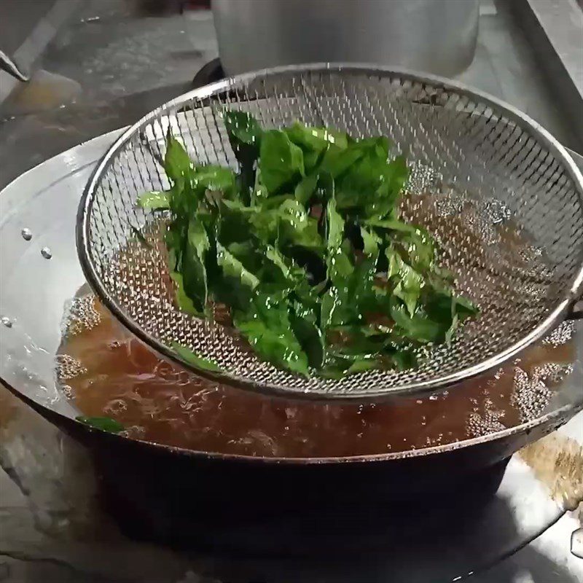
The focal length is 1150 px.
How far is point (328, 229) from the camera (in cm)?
66.5
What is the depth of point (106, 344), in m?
0.708
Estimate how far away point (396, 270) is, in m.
0.661
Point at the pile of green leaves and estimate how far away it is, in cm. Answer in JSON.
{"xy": [306, 251], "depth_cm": 66.2}
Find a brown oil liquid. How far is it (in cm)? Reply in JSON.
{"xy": [283, 423], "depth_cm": 65.0}
